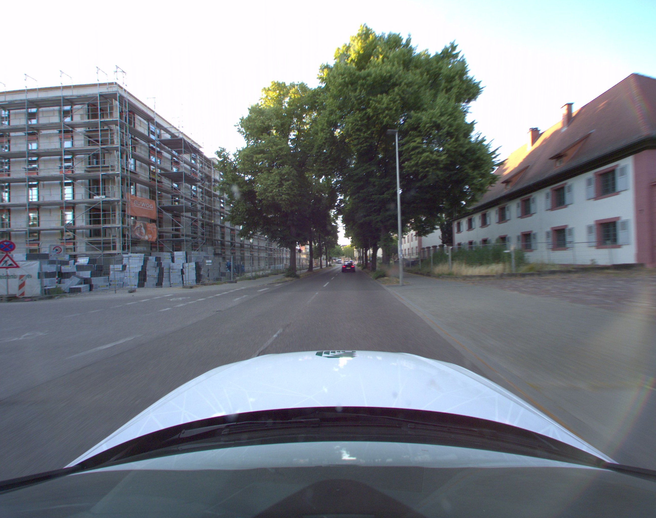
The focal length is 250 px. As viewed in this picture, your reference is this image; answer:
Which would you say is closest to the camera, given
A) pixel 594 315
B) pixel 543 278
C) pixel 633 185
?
pixel 594 315

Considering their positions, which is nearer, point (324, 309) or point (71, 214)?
point (324, 309)

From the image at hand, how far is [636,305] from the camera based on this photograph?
5977 millimetres

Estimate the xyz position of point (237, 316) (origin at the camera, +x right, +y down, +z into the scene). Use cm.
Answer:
(-286, 172, 734)

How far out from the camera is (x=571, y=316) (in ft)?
17.7

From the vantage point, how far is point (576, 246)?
1637 centimetres

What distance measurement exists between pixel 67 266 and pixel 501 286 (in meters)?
23.9

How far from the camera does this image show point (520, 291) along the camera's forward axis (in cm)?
897

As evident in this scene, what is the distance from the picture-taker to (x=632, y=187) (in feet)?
42.9

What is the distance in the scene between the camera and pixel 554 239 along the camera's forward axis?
18.1m

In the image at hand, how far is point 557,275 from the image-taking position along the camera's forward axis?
12.9 metres

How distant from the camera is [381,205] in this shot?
1774 centimetres

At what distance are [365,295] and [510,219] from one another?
20.6 metres

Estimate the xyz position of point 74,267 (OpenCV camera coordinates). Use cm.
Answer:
(-1584, 60, 1503)

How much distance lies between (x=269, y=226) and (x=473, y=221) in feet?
78.6

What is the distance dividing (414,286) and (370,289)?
2282 millimetres

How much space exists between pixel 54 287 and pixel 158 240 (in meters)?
9.42

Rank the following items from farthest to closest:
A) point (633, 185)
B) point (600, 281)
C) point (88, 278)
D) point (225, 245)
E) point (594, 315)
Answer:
point (225, 245) → point (88, 278) → point (633, 185) → point (600, 281) → point (594, 315)

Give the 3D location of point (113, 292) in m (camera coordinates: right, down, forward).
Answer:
(-12.92, 2.00, 14.46)

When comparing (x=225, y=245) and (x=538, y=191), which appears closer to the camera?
(x=538, y=191)

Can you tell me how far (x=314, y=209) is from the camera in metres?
32.7

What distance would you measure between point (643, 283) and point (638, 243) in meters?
6.68

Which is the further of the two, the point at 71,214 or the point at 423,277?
the point at 71,214
